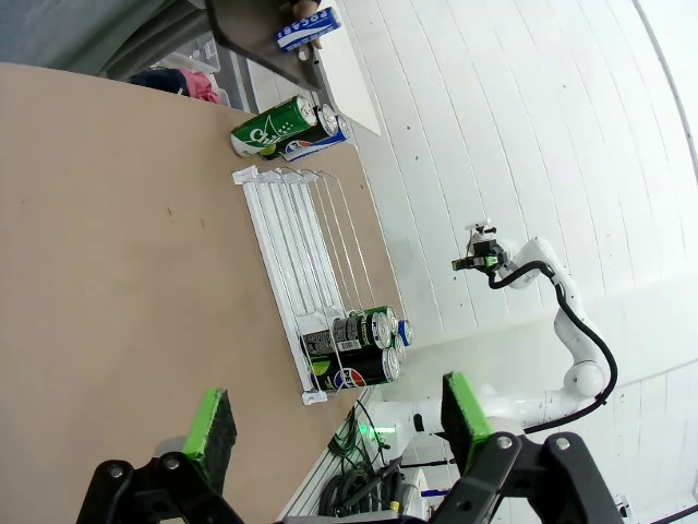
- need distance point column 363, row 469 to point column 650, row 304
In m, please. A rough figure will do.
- Around 1.43 m
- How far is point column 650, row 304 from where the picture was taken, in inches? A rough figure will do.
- Around 55 in
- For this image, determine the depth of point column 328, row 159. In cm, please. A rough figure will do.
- Around 95 cm
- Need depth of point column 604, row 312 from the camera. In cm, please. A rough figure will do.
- Around 149 cm
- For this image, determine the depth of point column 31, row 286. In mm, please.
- Around 251 mm
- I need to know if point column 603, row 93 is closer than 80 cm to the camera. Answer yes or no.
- No
